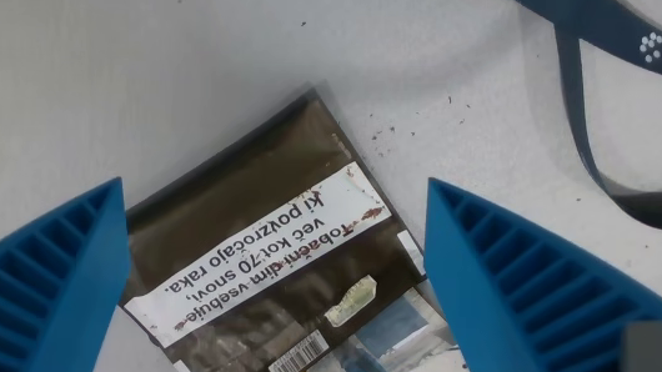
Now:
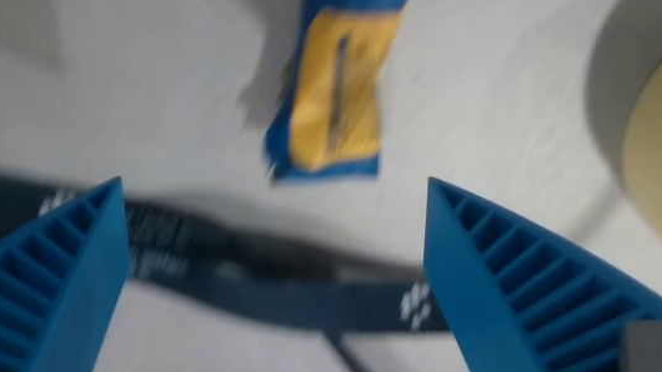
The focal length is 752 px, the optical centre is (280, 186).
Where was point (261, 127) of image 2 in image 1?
out of view
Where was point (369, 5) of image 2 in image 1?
out of view
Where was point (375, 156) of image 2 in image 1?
out of view
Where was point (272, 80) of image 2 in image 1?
out of view
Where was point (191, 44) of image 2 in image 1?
out of view
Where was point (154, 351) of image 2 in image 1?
[407, 23]
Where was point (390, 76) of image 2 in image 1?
out of view
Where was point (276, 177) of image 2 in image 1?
out of view
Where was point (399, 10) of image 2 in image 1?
out of view
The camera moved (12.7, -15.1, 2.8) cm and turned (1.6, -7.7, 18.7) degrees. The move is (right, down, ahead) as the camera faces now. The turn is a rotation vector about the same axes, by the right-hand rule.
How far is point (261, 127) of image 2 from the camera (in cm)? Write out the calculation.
In image 1: out of view, so can't triangulate
Depth ≈ 26.8 cm
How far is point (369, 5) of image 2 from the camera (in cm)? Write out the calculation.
In image 1: out of view, so can't triangulate
Depth ≈ 21.8 cm
